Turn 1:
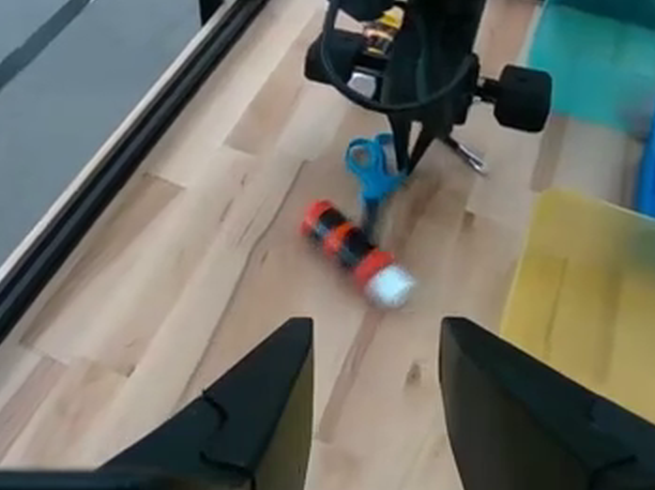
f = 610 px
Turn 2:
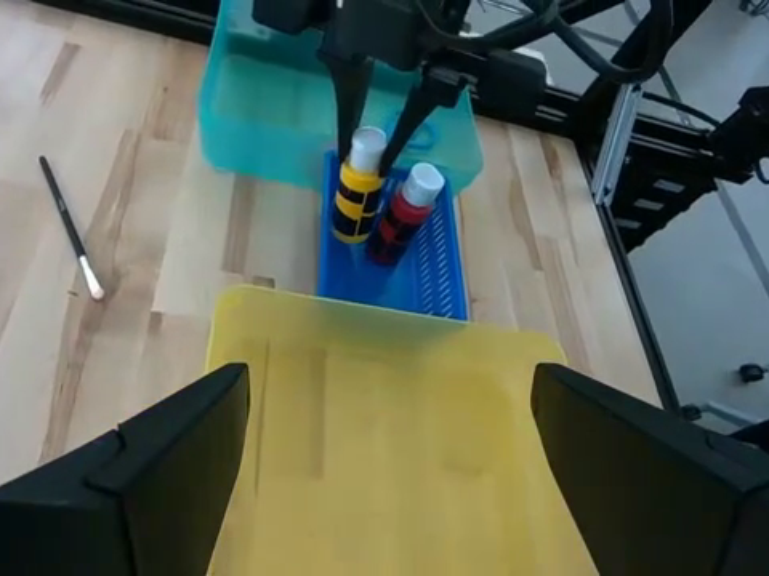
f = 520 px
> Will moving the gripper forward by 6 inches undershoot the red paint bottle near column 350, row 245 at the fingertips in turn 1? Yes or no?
Yes.
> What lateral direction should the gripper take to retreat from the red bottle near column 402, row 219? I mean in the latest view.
left
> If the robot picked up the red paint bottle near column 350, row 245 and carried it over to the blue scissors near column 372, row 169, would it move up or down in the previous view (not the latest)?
up
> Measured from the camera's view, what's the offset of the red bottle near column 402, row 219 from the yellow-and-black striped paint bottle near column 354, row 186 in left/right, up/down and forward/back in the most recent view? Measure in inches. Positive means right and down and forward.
1.5, 0.9, 0.8
